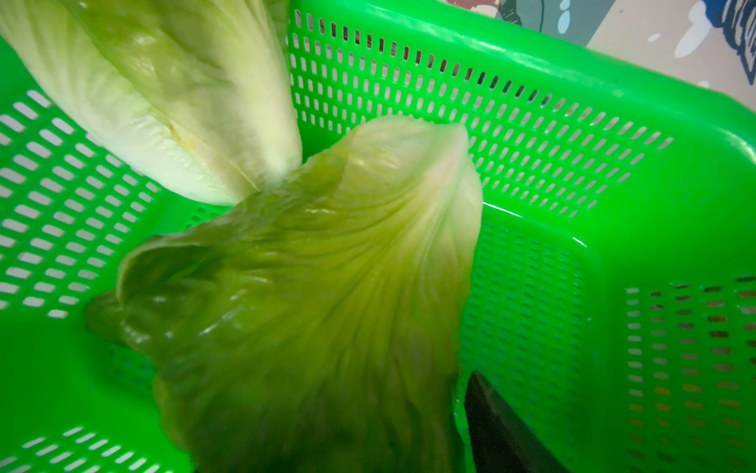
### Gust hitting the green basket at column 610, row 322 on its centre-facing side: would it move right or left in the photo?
right

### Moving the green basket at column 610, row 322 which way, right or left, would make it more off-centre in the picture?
right

